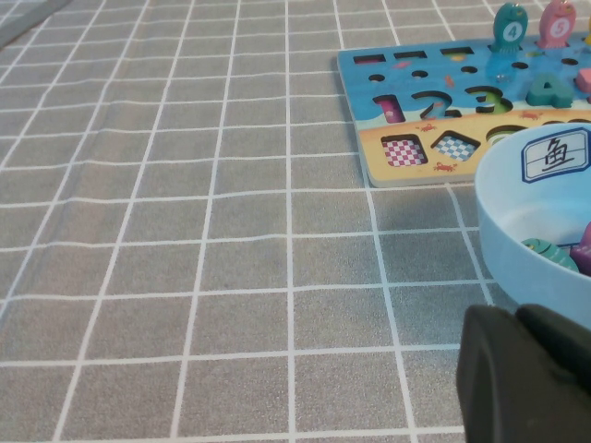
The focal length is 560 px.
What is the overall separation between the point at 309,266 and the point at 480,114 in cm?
19.6

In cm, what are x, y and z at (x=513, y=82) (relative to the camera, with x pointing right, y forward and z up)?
(17.4, 45.5, 11.6)

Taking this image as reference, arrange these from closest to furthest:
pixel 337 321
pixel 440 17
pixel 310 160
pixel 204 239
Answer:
pixel 337 321
pixel 204 239
pixel 310 160
pixel 440 17

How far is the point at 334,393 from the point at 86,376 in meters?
0.121

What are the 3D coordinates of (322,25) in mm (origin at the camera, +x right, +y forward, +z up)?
(26, 589, 211)

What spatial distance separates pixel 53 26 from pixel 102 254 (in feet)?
1.372

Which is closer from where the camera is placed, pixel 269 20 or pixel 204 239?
pixel 204 239

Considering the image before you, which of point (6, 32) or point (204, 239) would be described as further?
point (6, 32)

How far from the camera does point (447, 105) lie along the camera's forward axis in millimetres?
439

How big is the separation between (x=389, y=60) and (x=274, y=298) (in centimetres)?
28.8

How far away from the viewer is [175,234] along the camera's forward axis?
0.353 m

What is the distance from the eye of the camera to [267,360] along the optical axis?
276 mm

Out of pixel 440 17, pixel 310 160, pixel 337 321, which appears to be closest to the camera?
pixel 337 321

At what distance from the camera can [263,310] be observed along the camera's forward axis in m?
0.300

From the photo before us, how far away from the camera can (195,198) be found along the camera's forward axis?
0.380 meters

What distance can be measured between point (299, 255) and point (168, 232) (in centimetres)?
8.7

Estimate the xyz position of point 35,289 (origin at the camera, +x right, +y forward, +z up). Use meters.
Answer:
(-0.150, 0.324, -0.036)

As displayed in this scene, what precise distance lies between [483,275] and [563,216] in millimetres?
67

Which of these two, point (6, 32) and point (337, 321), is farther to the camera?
point (6, 32)

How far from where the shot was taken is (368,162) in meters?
0.384

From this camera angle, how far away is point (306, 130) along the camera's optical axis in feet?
1.428

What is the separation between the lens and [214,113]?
468mm

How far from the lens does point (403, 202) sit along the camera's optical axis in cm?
36.0
